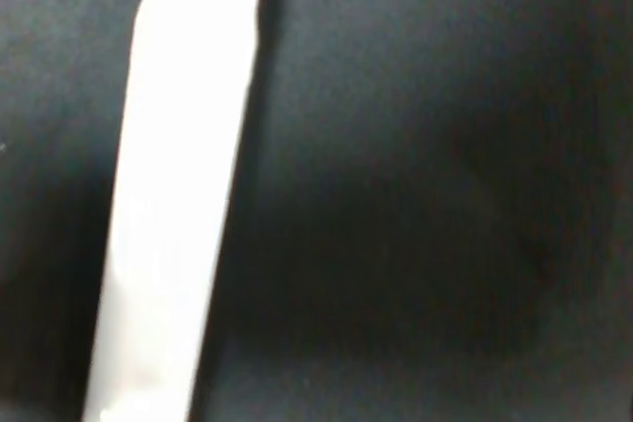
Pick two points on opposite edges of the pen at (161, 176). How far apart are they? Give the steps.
Actual size ≈ 1.6 cm
Endpoints: (116, 170), (231, 186)
Size in the image = sqrt((231 - 116)^2 + (186 - 170)^2) = 116 px
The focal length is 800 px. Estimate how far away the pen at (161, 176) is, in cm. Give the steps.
Distance from the camera = focal length * actual size / size in the image = 800 * 1.6 / 116 = 11.0 cm
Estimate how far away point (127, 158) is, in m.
0.112
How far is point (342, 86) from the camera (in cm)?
11.7
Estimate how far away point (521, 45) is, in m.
0.118
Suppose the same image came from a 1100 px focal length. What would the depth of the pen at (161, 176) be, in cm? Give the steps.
Distance from the camera = focal length * actual size / size in the image = 1100 * 1.6 / 116 = 15.2 cm
